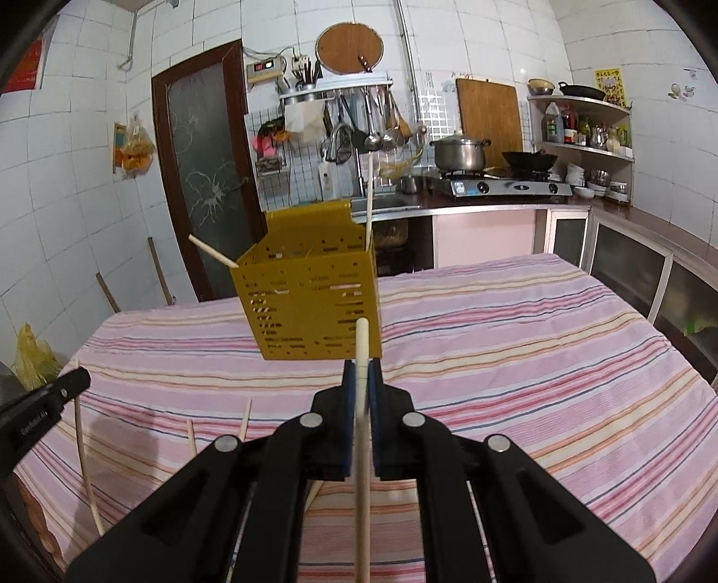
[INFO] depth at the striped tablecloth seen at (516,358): 0.263 meters
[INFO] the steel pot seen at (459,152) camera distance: 1.038 meters
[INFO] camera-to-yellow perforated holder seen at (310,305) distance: 0.285 meters
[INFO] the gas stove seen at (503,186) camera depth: 1.016 meters
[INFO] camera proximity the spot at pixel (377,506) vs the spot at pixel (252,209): the spot at pixel (377,506)
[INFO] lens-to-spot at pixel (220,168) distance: 1.353 meters
